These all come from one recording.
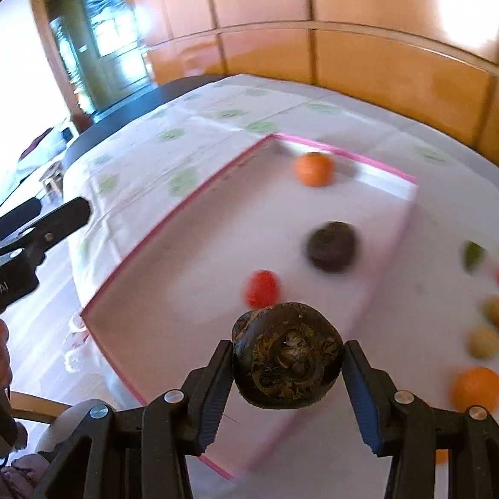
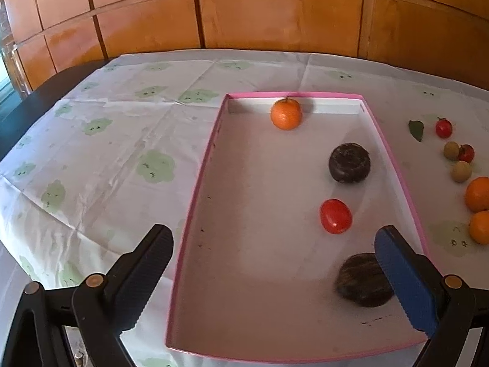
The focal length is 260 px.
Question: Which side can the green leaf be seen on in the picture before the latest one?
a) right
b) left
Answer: a) right

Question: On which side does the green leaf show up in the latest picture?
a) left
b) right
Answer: b) right

